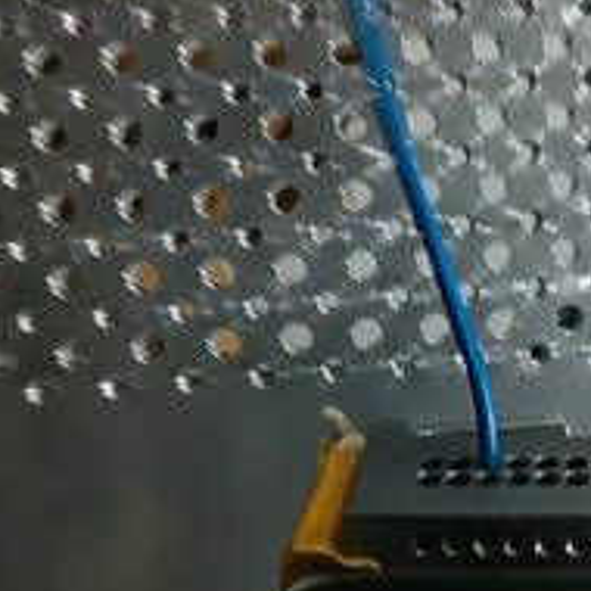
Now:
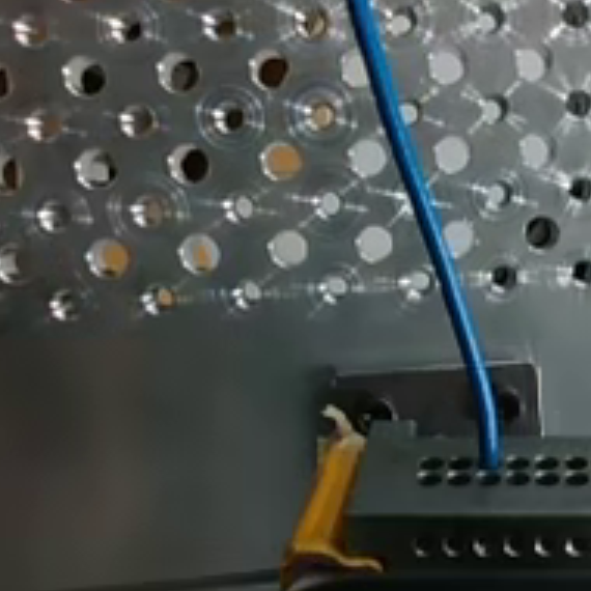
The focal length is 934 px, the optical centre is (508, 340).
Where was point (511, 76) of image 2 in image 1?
[544, 193]
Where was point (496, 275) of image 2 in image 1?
[532, 351]
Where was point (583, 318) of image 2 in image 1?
out of view
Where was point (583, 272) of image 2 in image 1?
out of view
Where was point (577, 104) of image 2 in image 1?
out of view
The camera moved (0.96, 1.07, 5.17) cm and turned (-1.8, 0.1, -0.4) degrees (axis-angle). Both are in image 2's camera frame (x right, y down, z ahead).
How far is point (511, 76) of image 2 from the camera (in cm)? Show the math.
Match in image 1: (544, 193)
Lens distortion: small
With the camera's turn undone = (544, 193) rotated by (1.8, -0.1, 0.4) degrees = (544, 163)
Disparity in y = 163 - 76 = 87 px
Pixels from centre = 163 - 340 = -177 px
Depth = (focal length · move down - pixels from centre · move ahead) / disparity = (934 · 1.07 - (-177) · 5.17) / 87 = (999.38 - (-915.09)) / 87 = 1914.47 / 87 = 22.0 cm
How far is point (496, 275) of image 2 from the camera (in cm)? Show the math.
Match in image 1: (532, 351)
Lens distortion: small
With the camera's turn undone = (532, 351) rotated by (1.8, -0.1, 0.4) degrees = (530, 322)
Disparity in y = 322 - 275 = 47 px
Pixels from centre = 322 - 340 = -18 px
Depth = (focal length · move down - pixels from centre · move ahead) / disparity = (934 · 1.07 - (-18) · 5.17) / 47 = (999.38 - (-93.06)) / 47 = 1092.44 / 47 = 23.2 cm
